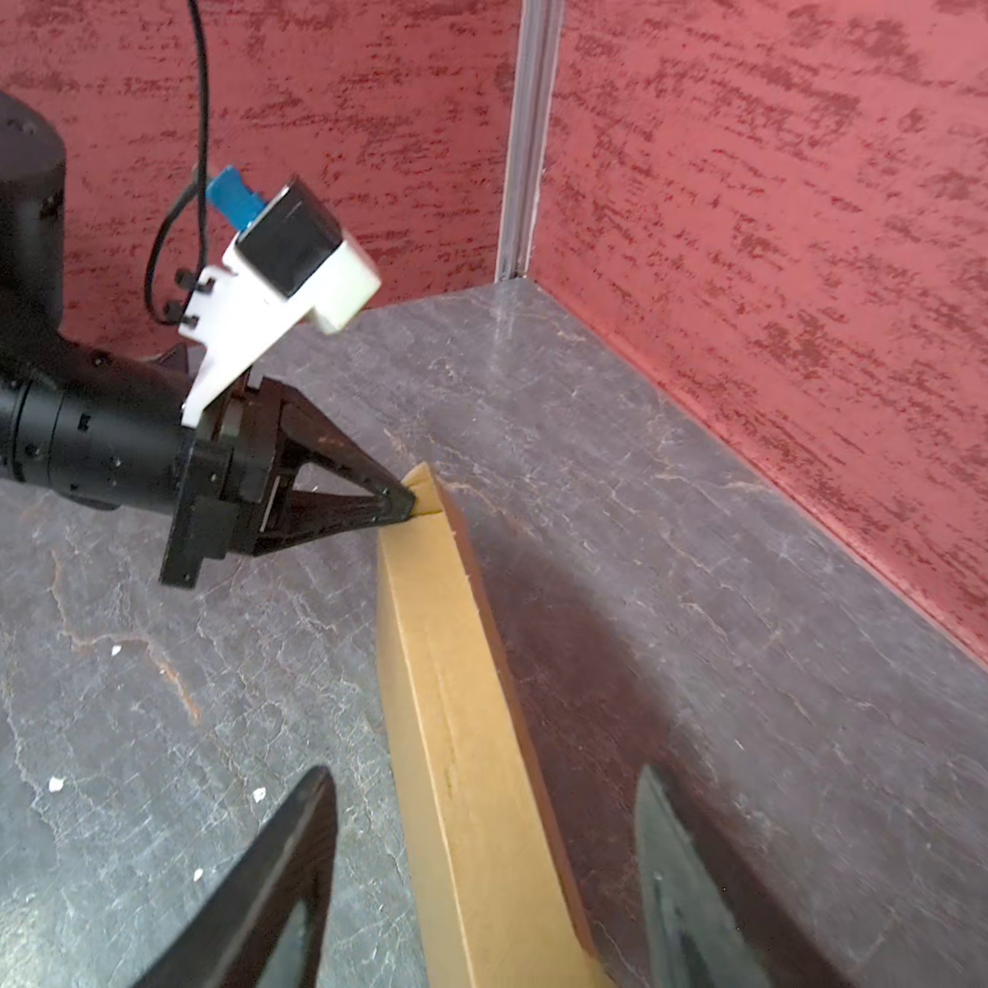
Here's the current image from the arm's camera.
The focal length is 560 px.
The approach depth from the fingertips to the cardboard at pixel [502, 920] is about 3.7 centimeters.
Laterally, the cardboard at pixel [502, 920] lies away from the gripper tips by 0.9 centimeters right.
Pointing the TCP at the cardboard at pixel [502, 920] means moving it in the image down.
